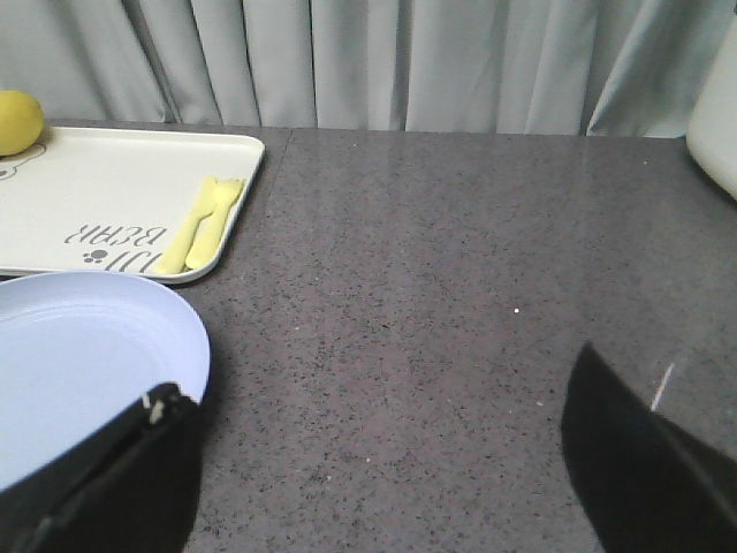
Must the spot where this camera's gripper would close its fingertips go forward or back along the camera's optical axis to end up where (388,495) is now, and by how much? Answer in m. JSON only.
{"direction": "forward", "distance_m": 0.209}

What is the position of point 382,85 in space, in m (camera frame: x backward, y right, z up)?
(-0.681, 0.022, 0.212)

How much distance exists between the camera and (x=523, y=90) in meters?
0.69

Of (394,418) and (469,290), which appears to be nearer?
(394,418)

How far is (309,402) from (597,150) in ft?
1.63

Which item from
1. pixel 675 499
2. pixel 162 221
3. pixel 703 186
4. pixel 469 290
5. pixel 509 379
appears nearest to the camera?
pixel 675 499

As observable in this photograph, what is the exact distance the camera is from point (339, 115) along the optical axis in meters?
0.71

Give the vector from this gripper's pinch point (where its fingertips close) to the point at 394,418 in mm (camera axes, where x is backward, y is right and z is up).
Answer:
(-251, 16, -69)

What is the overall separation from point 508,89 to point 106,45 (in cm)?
47.9

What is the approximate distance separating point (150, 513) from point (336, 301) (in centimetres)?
36.1

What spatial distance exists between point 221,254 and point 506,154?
1.173 feet

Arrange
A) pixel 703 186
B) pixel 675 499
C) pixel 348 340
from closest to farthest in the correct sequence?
pixel 675 499
pixel 348 340
pixel 703 186

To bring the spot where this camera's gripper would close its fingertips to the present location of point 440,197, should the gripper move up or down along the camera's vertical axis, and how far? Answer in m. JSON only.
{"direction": "up", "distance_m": 0.100}

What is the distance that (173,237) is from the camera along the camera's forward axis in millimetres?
518

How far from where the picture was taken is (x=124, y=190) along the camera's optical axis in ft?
1.91

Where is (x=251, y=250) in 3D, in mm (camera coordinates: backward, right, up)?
(-510, -102, 11)

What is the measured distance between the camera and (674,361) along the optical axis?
41.3cm

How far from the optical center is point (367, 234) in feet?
1.75

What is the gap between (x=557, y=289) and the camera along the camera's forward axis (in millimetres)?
474

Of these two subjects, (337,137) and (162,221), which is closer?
(162,221)

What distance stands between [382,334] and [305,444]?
0.356 ft

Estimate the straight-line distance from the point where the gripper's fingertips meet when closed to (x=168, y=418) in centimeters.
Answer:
4.1

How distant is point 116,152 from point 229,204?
0.620 feet

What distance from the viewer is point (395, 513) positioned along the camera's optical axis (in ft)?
1.04

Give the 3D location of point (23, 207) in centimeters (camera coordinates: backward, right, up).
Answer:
(-55.3, -32.9, 5.3)

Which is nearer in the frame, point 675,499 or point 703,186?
point 675,499

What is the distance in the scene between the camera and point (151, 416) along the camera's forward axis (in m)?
0.10
